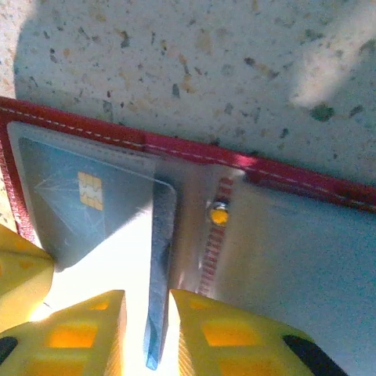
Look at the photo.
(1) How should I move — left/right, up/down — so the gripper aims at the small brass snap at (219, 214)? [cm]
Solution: Right: 1.7 centimetres; up: 3.6 centimetres
